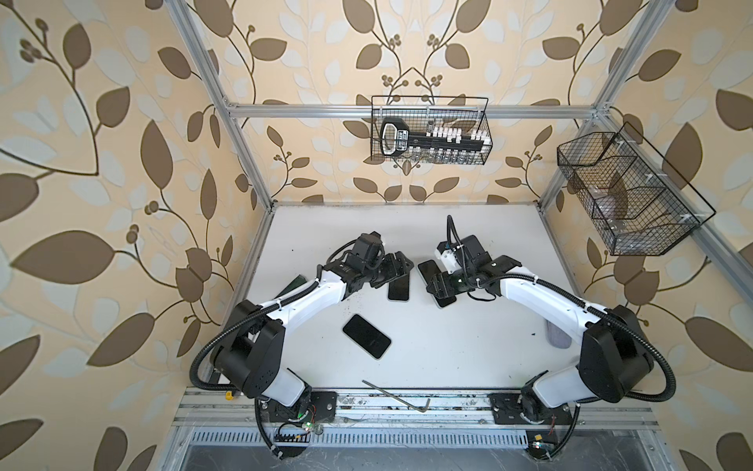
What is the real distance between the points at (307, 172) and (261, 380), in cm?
84.6
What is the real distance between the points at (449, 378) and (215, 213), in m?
0.861
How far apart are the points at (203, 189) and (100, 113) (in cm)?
31.2
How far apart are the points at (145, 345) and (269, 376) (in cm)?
40.1
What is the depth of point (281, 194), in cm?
123.2
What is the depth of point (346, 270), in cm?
63.9
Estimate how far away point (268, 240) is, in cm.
112.7
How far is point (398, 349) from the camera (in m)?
0.850
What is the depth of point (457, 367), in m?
0.825
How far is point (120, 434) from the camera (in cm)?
60.5
